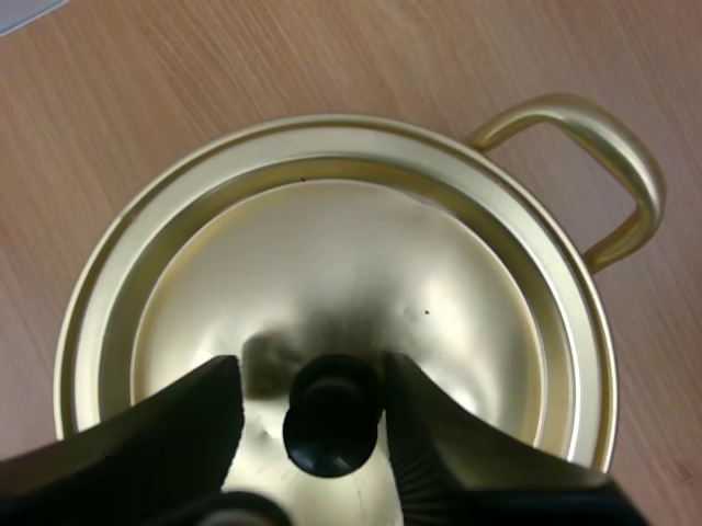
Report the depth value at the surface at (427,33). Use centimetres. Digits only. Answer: 19.5
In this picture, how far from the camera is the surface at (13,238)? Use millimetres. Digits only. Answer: 204
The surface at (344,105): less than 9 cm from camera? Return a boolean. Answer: False
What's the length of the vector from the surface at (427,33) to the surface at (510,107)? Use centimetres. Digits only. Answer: 5.1
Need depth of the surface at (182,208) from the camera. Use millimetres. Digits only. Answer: 131
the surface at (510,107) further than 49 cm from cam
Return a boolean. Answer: False
